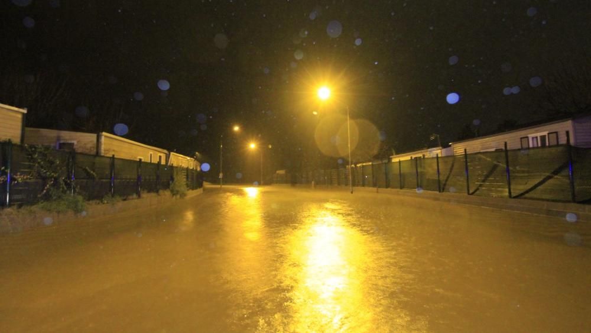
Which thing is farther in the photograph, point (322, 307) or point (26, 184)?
point (26, 184)

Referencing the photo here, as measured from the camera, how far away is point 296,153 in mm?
68438

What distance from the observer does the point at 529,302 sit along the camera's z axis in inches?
147

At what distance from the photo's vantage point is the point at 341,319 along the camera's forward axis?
3.35m

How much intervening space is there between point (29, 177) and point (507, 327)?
40.4ft

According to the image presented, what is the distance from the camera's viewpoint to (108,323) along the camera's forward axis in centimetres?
329

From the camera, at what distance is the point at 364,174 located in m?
32.6

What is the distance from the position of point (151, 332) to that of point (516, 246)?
663cm

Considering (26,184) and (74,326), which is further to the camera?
(26,184)

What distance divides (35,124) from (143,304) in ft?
121

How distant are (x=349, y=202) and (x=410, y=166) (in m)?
7.85

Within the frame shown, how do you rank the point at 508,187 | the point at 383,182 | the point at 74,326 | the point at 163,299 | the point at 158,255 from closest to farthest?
1. the point at 74,326
2. the point at 163,299
3. the point at 158,255
4. the point at 508,187
5. the point at 383,182

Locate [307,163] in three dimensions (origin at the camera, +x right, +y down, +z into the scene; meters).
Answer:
(2.34, -0.57, 62.84)

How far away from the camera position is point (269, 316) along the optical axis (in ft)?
11.2

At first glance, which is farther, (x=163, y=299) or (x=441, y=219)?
(x=441, y=219)

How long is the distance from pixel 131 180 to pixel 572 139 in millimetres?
24734

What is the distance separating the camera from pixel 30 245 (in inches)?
279

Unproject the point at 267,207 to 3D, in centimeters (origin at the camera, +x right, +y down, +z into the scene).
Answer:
(-131, 193, 1517)

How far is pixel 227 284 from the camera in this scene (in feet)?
14.6

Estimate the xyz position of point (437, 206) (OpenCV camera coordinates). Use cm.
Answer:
(645, 182, 1478)

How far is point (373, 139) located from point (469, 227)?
38.7 m

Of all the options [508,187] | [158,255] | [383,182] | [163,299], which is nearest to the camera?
[163,299]

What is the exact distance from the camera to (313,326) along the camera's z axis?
126 inches
